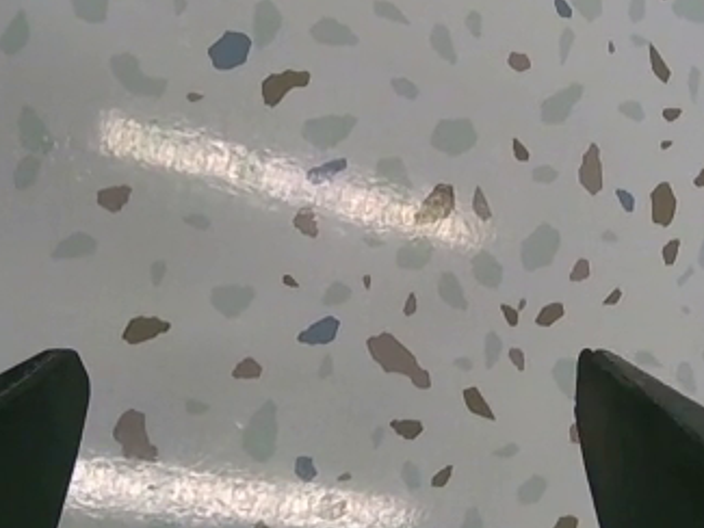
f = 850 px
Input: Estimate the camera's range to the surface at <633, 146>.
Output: 35.4 centimetres from the camera.
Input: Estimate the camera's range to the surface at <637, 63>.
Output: 35.3 centimetres from the camera.
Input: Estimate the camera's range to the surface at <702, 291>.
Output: 37.2 centimetres from the camera.
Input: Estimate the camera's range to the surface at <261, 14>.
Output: 29.2 centimetres from the camera.
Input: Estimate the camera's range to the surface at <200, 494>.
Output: 29.2 centimetres from the camera.
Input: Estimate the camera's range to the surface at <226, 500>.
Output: 29.6 centimetres from the camera.
